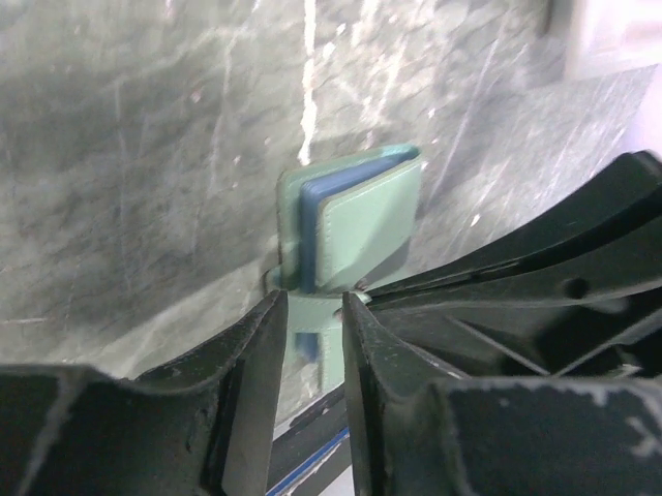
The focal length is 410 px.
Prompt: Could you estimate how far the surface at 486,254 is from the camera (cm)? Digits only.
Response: 16.1

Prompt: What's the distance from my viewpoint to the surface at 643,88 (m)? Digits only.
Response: 0.518

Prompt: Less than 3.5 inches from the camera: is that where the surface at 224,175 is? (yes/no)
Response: no

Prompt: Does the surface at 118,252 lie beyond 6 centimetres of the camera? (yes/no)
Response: yes

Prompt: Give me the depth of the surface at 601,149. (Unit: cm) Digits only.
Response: 49.6

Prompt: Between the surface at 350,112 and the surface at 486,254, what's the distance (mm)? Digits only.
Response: 80

